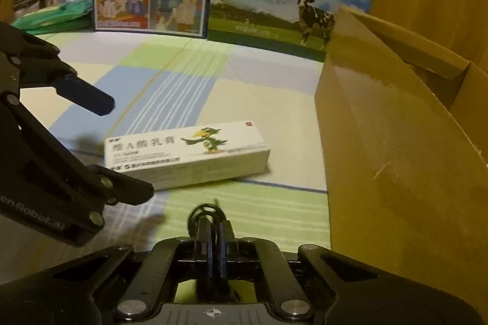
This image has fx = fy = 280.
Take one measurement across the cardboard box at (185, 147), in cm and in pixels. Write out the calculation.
True size ≈ 4.5 cm
Edge pixels: (183, 128), (191, 184)
Size in pixels = √((191 − 183)² + (184 − 128)²) = 57 px
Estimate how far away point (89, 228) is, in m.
0.107
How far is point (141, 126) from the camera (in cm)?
26.5
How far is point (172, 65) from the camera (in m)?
0.371
